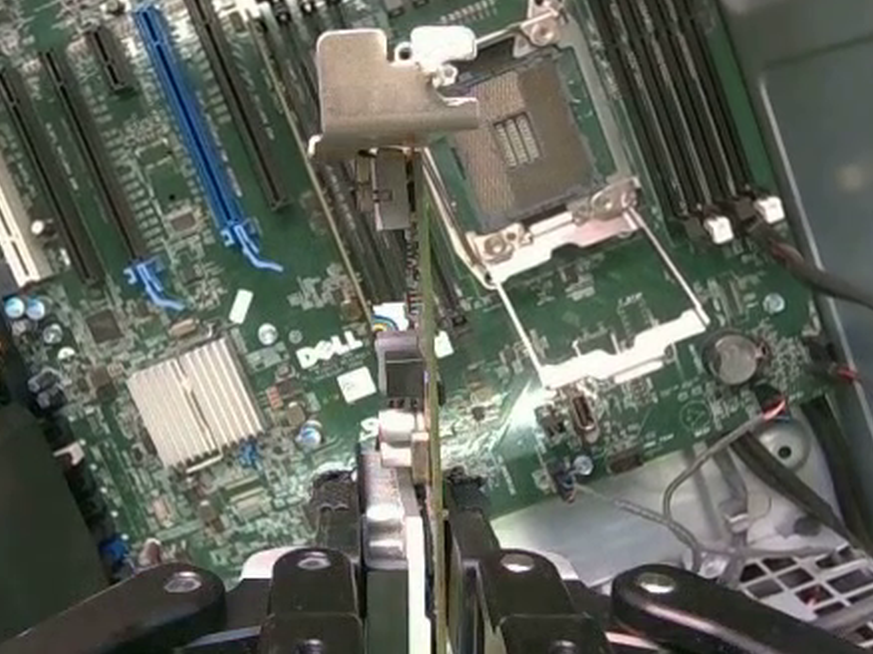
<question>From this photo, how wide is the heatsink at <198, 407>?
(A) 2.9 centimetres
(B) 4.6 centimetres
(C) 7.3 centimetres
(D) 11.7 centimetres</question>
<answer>(B) 4.6 centimetres</answer>
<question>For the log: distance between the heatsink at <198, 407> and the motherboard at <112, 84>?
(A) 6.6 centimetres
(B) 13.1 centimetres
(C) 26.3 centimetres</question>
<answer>(B) 13.1 centimetres</answer>
